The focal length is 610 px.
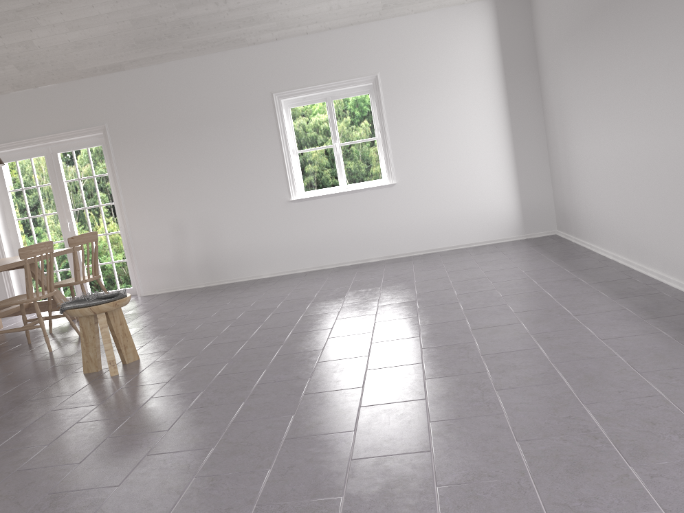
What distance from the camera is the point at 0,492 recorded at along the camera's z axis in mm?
2499

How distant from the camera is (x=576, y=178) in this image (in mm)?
5759

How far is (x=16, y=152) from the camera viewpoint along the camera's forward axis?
755 centimetres

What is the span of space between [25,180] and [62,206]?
57 cm

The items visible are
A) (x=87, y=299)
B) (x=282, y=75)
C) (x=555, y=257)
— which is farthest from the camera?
(x=282, y=75)

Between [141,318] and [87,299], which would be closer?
[87,299]

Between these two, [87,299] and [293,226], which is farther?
[293,226]

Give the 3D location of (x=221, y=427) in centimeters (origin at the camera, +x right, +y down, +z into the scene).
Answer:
(-55, 78, 279)

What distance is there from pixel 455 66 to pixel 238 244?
125 inches

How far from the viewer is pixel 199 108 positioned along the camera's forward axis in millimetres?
7033

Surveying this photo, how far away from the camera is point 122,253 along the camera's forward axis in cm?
761

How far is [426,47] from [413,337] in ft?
13.5

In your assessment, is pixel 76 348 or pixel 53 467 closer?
pixel 53 467

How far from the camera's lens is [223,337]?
4.56 metres

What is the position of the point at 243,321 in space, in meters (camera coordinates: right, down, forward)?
(-0.81, 0.53, 5.00)

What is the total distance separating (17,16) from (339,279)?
4285 millimetres

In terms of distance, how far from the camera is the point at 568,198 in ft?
20.2

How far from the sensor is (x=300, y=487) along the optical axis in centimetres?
212

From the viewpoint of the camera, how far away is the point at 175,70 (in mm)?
6996

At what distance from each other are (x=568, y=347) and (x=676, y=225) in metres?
1.29

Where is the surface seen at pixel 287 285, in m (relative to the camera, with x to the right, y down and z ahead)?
(-0.57, 0.30, 6.43)

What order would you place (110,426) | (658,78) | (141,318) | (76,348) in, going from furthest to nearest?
1. (141,318)
2. (76,348)
3. (658,78)
4. (110,426)

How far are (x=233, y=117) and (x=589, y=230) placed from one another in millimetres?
4032
